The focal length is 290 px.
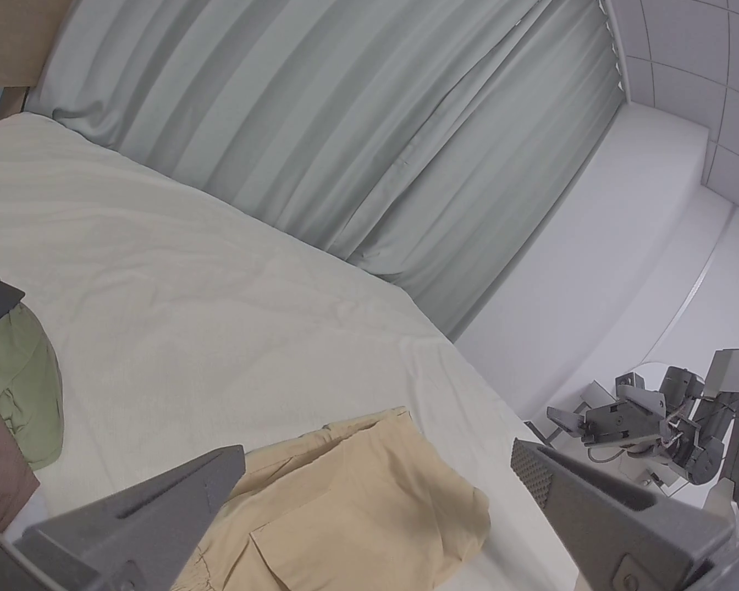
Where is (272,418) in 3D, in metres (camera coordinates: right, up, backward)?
(-0.129, -0.162, -0.348)

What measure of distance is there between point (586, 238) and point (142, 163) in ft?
8.536

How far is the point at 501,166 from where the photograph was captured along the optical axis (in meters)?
1.496

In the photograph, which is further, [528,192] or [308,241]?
[528,192]

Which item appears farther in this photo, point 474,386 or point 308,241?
point 308,241

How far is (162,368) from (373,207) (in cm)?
116.8

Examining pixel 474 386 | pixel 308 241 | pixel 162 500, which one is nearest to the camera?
pixel 162 500

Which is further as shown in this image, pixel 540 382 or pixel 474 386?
pixel 540 382

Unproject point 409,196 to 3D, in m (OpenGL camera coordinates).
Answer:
(0.201, 0.504, -1.405)

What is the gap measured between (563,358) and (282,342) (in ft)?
6.879

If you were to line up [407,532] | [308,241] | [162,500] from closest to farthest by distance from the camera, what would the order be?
[162,500] < [407,532] < [308,241]

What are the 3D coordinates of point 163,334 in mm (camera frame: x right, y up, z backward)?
(-280, -51, -335)

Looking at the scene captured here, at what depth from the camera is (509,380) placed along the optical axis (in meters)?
1.990

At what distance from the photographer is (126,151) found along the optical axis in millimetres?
740

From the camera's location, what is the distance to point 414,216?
1.459 m

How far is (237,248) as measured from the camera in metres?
0.735

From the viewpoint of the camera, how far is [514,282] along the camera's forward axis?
2.059 m

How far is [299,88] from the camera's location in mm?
902

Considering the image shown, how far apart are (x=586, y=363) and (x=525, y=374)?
593 millimetres

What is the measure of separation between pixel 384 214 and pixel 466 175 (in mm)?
499

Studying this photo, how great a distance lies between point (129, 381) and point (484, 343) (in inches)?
87.67

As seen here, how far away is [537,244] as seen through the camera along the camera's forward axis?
6.564 feet

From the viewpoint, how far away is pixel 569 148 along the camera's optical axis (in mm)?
1649
